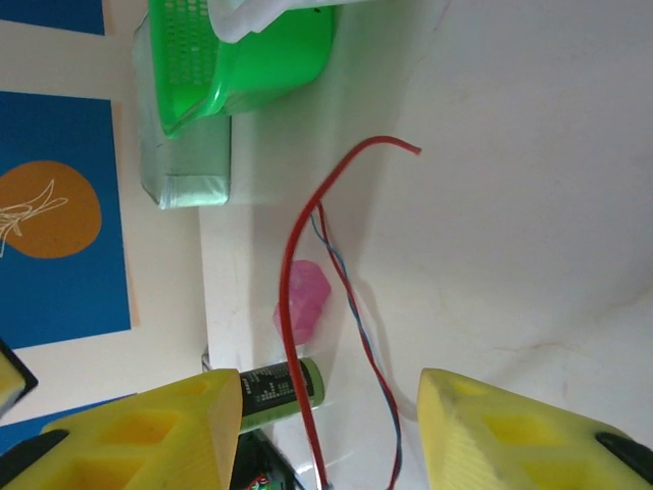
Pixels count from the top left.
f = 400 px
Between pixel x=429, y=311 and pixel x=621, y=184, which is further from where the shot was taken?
pixel x=429, y=311
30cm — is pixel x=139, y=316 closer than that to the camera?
No.
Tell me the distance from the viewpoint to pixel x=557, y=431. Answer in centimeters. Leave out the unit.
6.5
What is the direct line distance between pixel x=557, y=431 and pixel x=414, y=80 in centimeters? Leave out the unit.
21.6
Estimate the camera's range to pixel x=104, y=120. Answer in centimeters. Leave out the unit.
69.6
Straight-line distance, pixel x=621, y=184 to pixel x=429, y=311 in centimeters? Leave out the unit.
12.3
